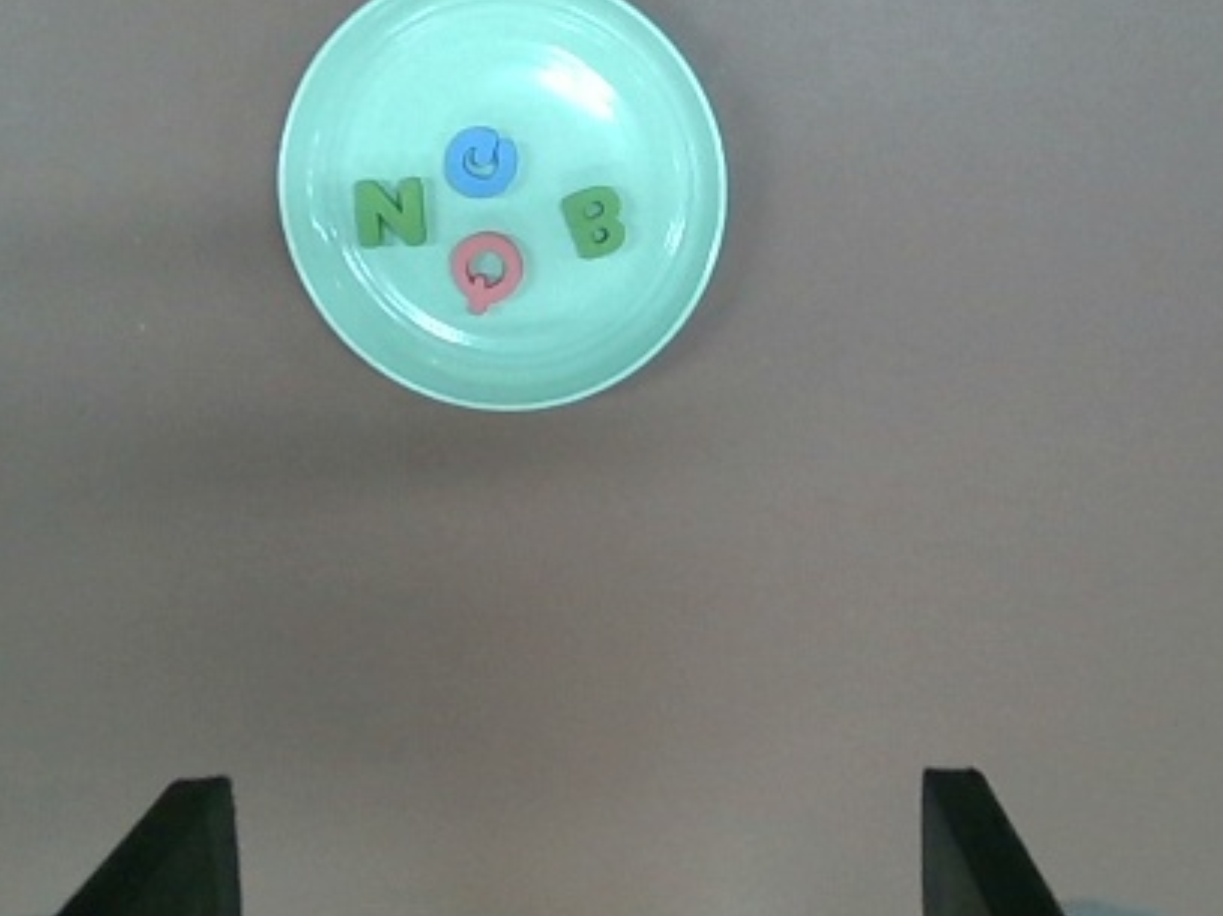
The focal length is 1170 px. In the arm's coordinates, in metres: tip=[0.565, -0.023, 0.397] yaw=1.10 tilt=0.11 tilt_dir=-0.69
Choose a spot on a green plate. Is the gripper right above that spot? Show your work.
Green plate: pixel (500, 178)
Going straight down, the gripper lands at: (643, 313)
Error right in the picture ~ -0.064 m
Error up in the picture ~ 0.063 m
Picture right, in the arm's axes = (cos(yaw), sin(yaw)) = (cos(1.10), sin(1.10)) = (0.454, 0.891)
Picture up, in the arm's axes = (-sin(yaw), cos(yaw)) = (-0.891, 0.454)
Move = error right * picture right + error up * picture up = -0.064 * (0.454, 0.891) + 0.063 * (-0.891, 0.454) = (-0.085, -0.028) m
Goal = tip + move = (0.565, -0.023) + (-0.085, -0.028) = (0.480, -0.051) m
Distance to move = sqrt((-0.085)**2 + (-0.028)**2) = 0.089 m
Lined up (within 0.02 m)? 0.089 >= 0.02, so no
